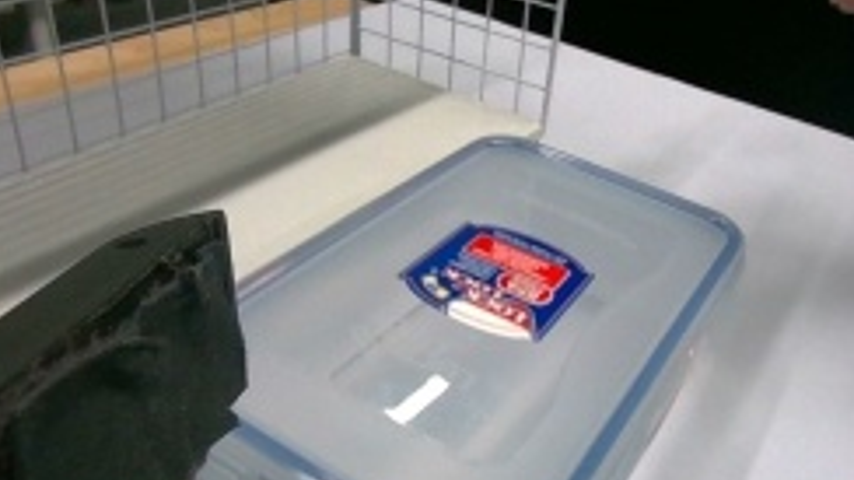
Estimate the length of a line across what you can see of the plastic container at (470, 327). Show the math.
Actual size ≈ 12.4 cm
Opposite edges: (254, 281), (634, 460)
Size in the image = √((634 - 254)² + (460 - 281)²) = 420 px
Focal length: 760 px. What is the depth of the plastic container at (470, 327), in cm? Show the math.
Distance = focal length · actual size / size in the image = 760 · 12.4 / 420 = 22.4 cm
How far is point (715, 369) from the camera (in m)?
0.329
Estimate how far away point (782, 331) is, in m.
0.358
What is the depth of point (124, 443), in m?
0.064
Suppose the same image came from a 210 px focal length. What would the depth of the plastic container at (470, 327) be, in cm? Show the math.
Distance = focal length · actual size / size in the image = 210 · 12.4 / 420 = 6.2 cm
